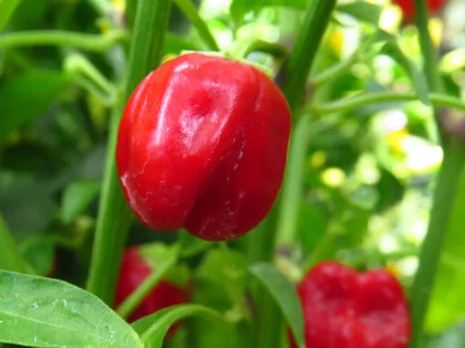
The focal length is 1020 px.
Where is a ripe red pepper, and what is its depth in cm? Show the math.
Location: (203, 147)
Endpoints: (183, 227), (227, 60)
Size in the image = √((227 - 183)² + (227 - 60)²) = 173 px
Real size ≈ 3.6 cm
Depth = focal length × real size / size in the image = 1020 × 3.6 / 173 = 21.2 cm
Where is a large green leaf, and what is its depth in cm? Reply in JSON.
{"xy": [29, 313], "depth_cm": 19.4}
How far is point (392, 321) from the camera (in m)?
0.276
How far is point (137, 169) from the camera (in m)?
0.207
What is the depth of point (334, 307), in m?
0.283
